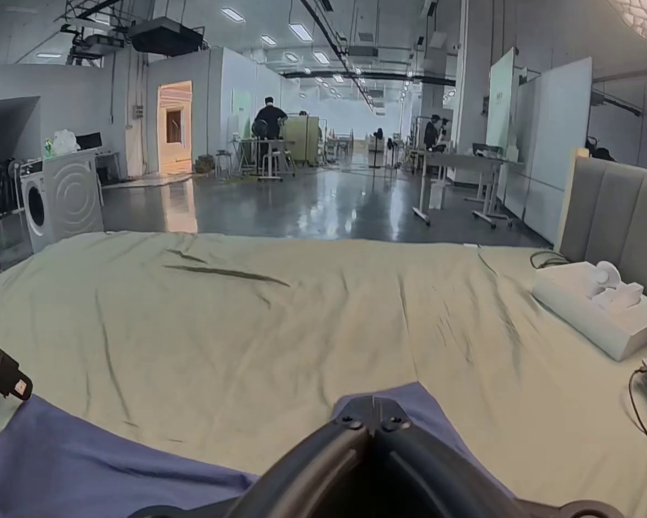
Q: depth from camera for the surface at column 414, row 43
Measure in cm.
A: 607.7 centimetres
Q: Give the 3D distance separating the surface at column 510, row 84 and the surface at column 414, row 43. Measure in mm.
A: 4345 millimetres
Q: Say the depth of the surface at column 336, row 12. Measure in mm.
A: 5955 millimetres
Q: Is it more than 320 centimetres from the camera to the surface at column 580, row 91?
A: no
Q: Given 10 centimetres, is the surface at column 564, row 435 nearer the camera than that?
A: no
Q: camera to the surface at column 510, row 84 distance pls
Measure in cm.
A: 293.4 centimetres
